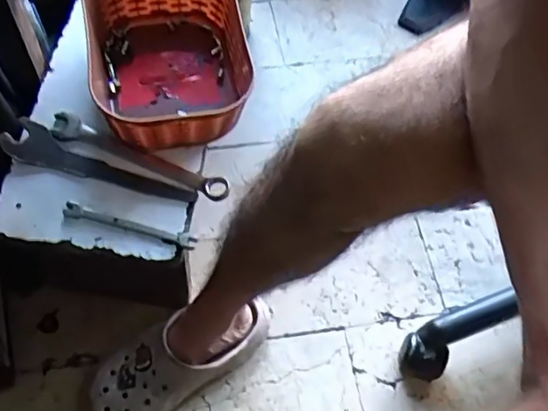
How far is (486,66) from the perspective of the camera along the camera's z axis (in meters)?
0.305

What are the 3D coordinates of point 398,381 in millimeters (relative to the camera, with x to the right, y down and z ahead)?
(164, 234, 741)

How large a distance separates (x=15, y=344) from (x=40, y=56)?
37.5 centimetres

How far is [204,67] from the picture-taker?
2.048 feet

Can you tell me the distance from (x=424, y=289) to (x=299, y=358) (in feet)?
0.691

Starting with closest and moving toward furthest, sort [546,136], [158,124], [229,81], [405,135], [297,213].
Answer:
[546,136] → [405,135] → [297,213] → [158,124] → [229,81]

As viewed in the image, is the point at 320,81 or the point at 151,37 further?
the point at 320,81

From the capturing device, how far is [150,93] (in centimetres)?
62.0

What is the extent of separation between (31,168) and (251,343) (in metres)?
0.346

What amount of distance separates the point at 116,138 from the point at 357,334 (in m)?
0.418

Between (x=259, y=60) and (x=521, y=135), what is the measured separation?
733 mm

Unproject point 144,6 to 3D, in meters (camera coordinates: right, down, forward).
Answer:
(-0.151, -0.232, 0.647)

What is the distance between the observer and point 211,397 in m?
0.702

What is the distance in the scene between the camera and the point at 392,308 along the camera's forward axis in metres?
0.794

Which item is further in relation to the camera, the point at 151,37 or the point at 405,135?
the point at 151,37

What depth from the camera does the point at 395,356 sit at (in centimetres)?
75.7

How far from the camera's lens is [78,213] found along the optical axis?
541mm

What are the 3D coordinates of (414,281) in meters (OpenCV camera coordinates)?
(0.202, 0.109, 0.810)

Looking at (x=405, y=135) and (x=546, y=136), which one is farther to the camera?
(x=405, y=135)

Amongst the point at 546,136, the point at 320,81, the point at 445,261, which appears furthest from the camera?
the point at 320,81

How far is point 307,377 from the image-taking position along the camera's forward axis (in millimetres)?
730

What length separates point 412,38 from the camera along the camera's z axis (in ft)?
3.432

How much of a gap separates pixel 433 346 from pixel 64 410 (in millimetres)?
468
